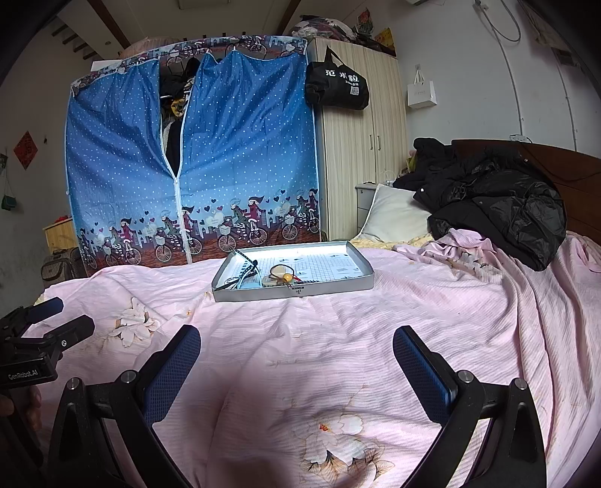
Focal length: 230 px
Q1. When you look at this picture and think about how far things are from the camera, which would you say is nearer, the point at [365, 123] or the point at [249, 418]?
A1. Pretty sure it's the point at [249, 418].

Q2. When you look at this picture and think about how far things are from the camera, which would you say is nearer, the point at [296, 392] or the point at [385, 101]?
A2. Pretty sure it's the point at [296, 392].

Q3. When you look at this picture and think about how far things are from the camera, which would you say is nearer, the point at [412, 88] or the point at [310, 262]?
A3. Pretty sure it's the point at [310, 262].

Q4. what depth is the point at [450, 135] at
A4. The point at [450, 135] sits about 1039 mm away.

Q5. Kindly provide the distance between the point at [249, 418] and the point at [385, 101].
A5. Estimated: 1772 mm.

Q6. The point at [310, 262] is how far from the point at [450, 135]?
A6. It comes to 1276 mm.

